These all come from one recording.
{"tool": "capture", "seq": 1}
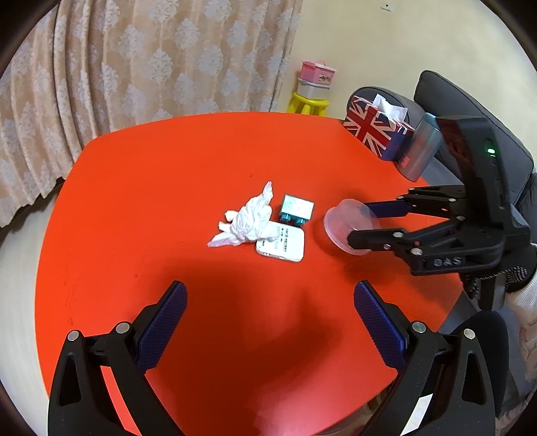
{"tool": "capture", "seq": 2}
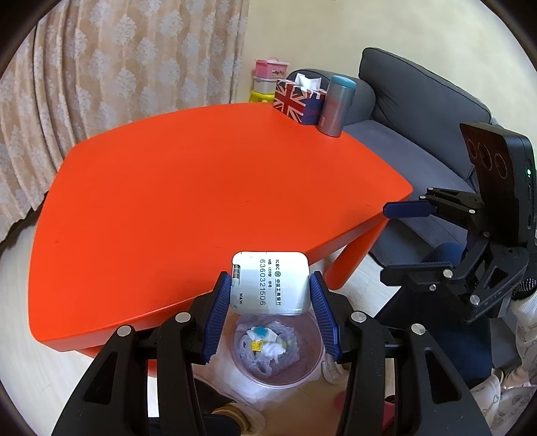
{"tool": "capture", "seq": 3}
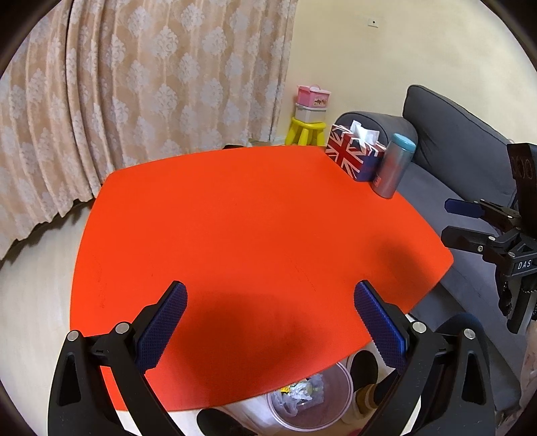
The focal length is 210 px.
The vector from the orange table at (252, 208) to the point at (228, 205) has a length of 4.4 cm.
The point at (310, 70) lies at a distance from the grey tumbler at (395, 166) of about 131.7 cm.
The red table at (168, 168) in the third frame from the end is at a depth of 25.5 cm.
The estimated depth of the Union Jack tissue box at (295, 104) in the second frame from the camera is 47.9 cm.
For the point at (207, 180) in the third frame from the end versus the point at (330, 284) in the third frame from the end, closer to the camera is the point at (330, 284) in the third frame from the end.
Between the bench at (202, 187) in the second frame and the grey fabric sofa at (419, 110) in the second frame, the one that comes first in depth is the bench.
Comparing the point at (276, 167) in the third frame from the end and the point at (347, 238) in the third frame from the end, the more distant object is the point at (276, 167) in the third frame from the end.
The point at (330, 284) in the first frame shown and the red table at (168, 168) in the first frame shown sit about 25.3 cm from each other.
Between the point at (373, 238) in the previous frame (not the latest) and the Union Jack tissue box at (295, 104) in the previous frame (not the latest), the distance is 41.5 cm.
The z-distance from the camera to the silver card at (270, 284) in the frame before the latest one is 11.8 cm.
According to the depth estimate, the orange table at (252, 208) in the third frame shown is 36.7 cm from the camera.
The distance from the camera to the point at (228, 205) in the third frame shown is 36.5 cm.
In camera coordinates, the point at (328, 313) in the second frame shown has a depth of 8.0 cm.
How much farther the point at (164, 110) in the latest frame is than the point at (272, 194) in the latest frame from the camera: 43.5 cm.
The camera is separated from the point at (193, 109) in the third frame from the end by 94.7 cm.
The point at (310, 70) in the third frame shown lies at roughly 120.8 cm from the camera.
